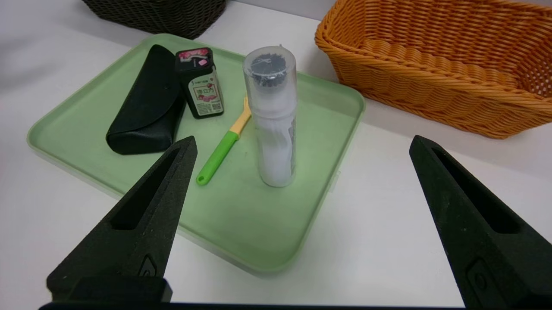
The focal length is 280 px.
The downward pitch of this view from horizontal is 55 deg.
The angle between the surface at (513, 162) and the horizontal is 0 deg.
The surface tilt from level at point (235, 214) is 1 deg.
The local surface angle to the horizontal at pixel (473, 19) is 75 deg.
